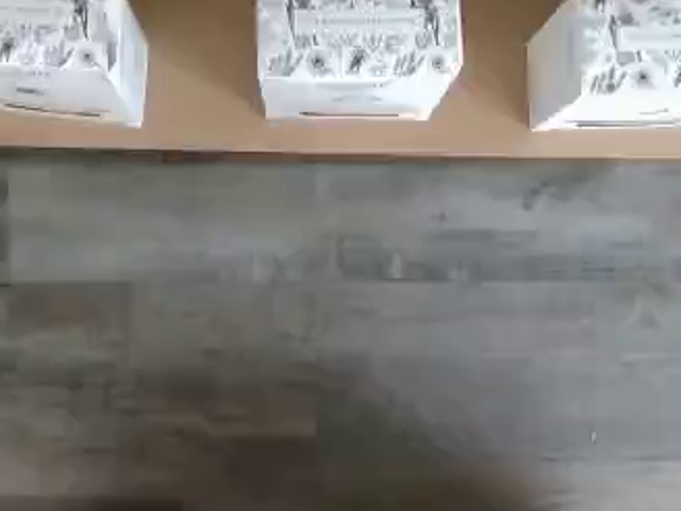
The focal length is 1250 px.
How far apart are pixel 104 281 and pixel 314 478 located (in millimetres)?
230

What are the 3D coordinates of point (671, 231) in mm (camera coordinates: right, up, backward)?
(259, 18, -1003)

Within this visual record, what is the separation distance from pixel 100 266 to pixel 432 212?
26.8 cm

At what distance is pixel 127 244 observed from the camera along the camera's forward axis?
3.248 ft

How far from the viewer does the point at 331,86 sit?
2.536 feet

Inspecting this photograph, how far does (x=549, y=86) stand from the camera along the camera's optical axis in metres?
0.86

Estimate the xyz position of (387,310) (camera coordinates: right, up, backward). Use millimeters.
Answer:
(37, -44, -993)

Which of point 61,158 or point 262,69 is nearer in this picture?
point 262,69

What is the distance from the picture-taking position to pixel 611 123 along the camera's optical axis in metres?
0.89

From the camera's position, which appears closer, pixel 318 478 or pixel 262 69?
pixel 262 69

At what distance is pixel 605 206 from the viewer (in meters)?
1.00

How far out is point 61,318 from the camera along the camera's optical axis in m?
0.98

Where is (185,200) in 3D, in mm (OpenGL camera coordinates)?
(-123, 44, -994)

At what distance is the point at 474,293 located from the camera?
99.5 centimetres

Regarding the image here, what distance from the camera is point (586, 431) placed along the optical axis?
99.4 cm

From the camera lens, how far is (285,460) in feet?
3.24

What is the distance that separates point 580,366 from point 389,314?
0.509ft

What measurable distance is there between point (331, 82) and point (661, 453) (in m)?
0.43

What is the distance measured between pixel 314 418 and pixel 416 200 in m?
0.19

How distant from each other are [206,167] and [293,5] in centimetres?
26.6
